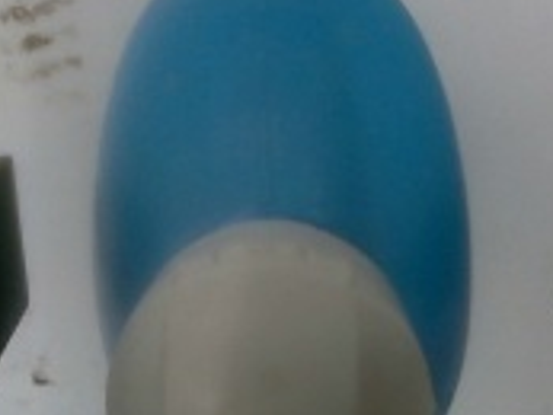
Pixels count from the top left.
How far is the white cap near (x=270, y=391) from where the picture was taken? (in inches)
The camera is 2.4 in from the white cap near (x=270, y=391).
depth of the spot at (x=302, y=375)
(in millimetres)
I'd estimate 62 mm.
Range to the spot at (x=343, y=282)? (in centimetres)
Close to 6.8 cm.
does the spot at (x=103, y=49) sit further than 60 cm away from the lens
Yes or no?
no
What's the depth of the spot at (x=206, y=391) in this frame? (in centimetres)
6.1 cm, roughly.
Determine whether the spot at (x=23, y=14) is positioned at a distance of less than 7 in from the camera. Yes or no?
no
